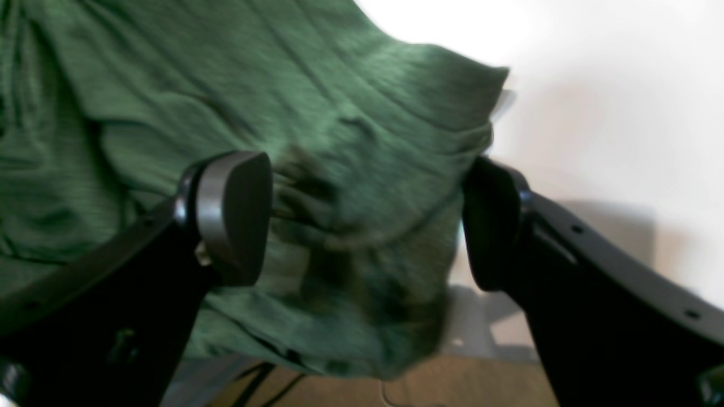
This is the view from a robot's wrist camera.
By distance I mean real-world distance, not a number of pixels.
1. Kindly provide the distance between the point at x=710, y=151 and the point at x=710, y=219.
Close to 0.020 meters.
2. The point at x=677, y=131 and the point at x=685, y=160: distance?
About 0.008 meters apart.
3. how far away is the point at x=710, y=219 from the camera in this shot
Approximately 0.088 meters.
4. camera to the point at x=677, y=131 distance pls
Around 0.087 meters.
